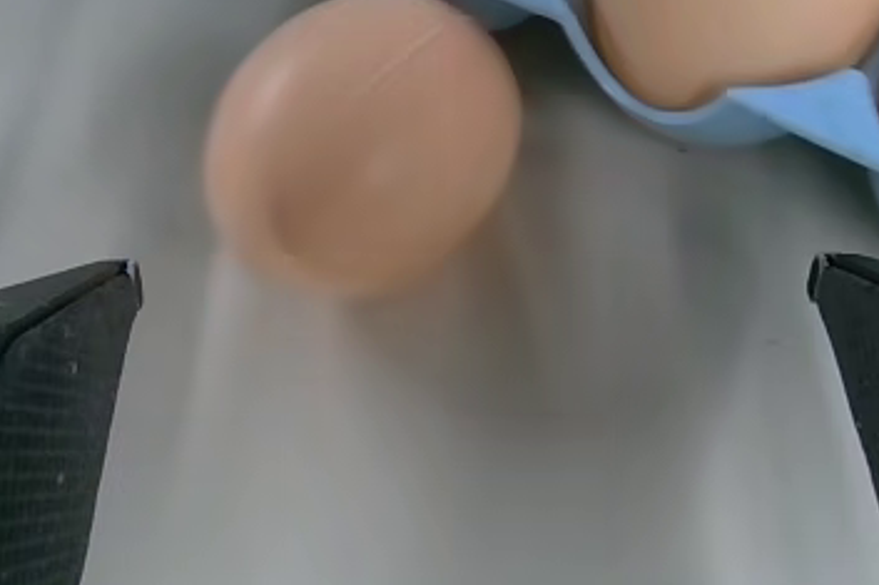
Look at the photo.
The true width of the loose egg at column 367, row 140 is 1.9 in.
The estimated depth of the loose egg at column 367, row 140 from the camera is 5.4 in.
